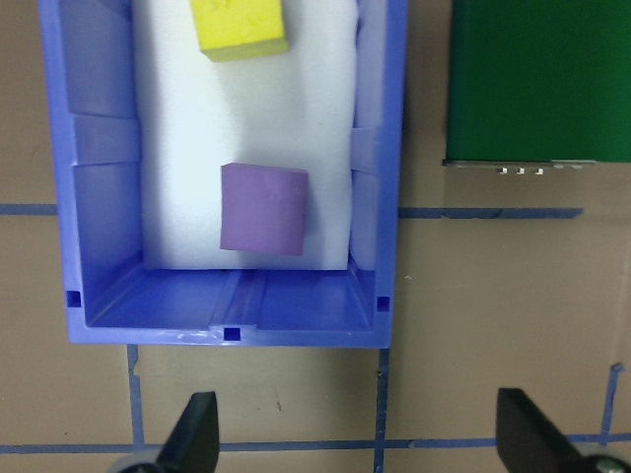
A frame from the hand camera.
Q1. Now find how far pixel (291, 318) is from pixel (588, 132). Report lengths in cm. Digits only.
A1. 26.0

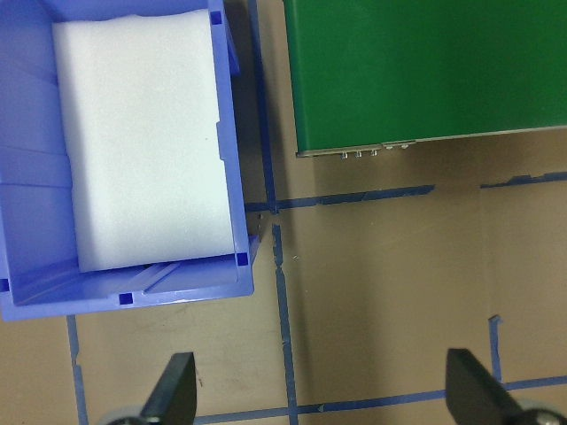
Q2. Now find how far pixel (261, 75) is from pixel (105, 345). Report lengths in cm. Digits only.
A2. 35.2

